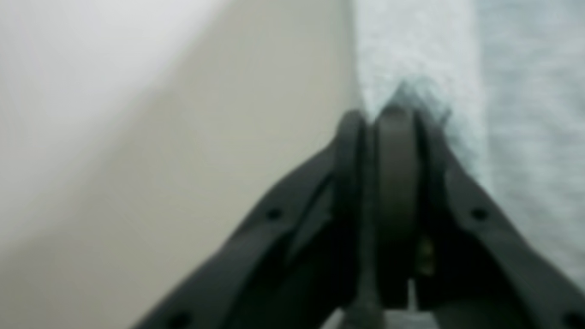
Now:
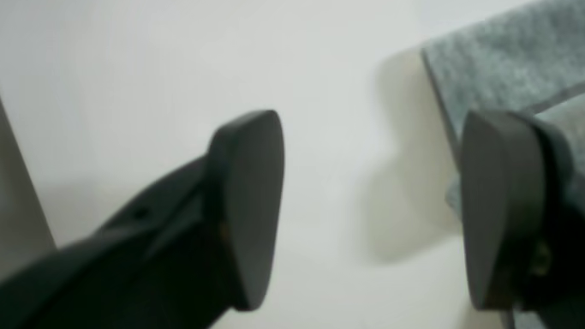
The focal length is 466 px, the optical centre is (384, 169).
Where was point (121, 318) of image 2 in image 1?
on the gripper
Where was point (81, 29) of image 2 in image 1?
out of view
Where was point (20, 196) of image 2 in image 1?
out of view
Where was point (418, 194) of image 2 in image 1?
out of view
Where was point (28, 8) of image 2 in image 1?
out of view
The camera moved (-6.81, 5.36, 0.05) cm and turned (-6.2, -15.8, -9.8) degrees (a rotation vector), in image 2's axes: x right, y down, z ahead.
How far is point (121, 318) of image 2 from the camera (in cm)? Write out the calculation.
Match in image 1: it moves with the camera, so can't triangulate
Depth by eye ~ 6.7 cm
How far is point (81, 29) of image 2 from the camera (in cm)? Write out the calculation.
Match in image 1: out of view, so can't triangulate
Depth by eye ~ 27.2 cm
